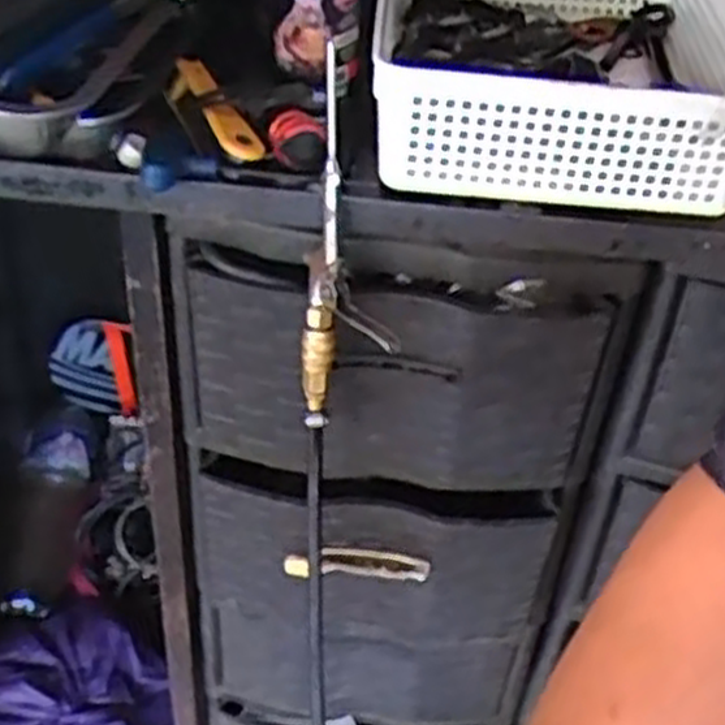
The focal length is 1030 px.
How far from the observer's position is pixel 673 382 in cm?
78.2

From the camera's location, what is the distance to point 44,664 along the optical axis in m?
1.211

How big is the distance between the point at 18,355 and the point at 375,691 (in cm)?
56.4

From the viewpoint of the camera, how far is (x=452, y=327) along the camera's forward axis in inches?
27.82

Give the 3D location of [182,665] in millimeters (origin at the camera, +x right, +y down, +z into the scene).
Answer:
(-183, 309, 1070)

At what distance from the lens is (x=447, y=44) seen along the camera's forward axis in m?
0.694

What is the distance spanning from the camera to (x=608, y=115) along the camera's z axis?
23.57 inches

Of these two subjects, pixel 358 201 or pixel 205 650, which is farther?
pixel 205 650

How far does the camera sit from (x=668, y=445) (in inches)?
31.80

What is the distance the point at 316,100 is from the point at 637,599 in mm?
454

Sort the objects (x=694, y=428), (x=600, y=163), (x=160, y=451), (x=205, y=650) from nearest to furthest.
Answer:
(x=600, y=163) < (x=694, y=428) < (x=160, y=451) < (x=205, y=650)

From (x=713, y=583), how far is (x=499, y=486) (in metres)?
0.436

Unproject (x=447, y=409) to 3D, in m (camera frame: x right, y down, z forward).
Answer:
(0.063, 0.034, 0.761)

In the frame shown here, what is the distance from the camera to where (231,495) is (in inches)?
32.78

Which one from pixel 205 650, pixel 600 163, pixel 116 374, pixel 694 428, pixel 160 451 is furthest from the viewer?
pixel 116 374

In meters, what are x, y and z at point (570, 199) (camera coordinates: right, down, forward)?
(0.130, -0.102, 0.640)

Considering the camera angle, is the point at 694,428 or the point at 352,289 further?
the point at 694,428

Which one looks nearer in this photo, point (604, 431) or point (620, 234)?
point (620, 234)

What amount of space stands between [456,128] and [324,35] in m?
0.167

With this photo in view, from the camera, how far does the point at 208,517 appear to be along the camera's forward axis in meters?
0.867

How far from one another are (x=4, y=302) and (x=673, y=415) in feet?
2.308

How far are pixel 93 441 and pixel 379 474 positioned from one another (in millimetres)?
690

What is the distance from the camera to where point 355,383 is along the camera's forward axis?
762 mm
